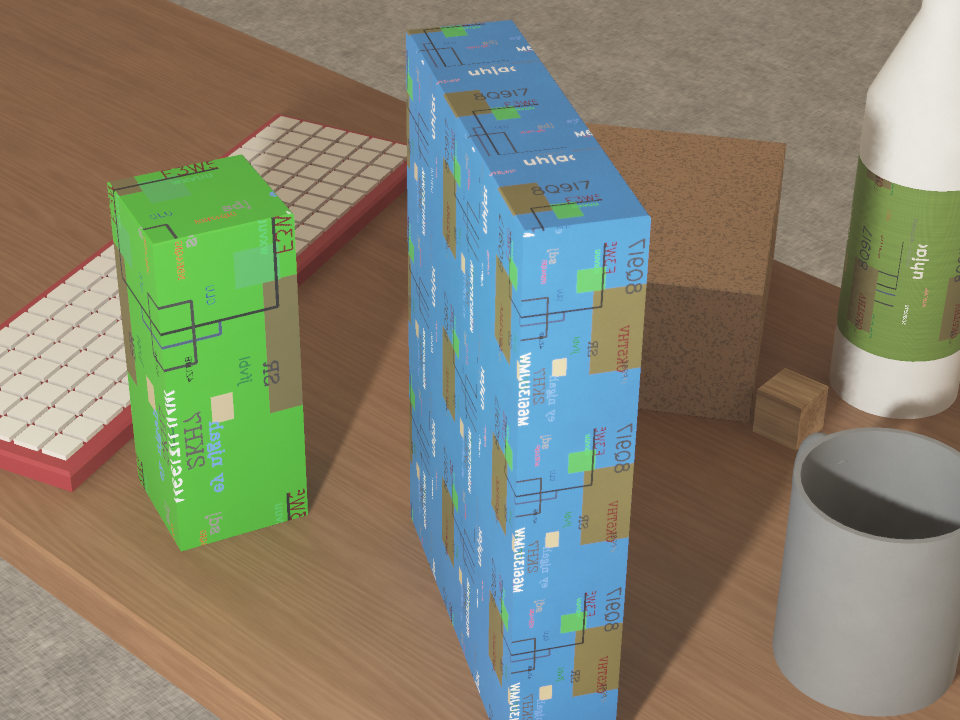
How far does the box near 521,369 lie from the point of view of this shot? Reply in plain English.
Answer:
Maybe 75.9 cm.
Of the mug near 868,589 and the block near 790,408, which sits deeper in the scene? Reply in plain English.
Answer:
The block lies farther out.
distance the mug near 868,589 and the box near 521,369
Reply in plain English.
Answer:
Approximately 22.0 cm.
So how far away from us is pixel 678,217 in this picture? Reply in plain English.
Answer:
I'd say 113.6 cm.
Estimate depth: pixel 578,615. Reply in plain English.
Answer:
I'd estimate 83.9 cm.
Say the depth of pixel 894,305. Reply in plain English.
Answer:
I'd say 107.9 cm.
How far is the block near 790,408 to pixel 910,533? Reply in plain English.
Answer:
It comes to 14.6 cm.
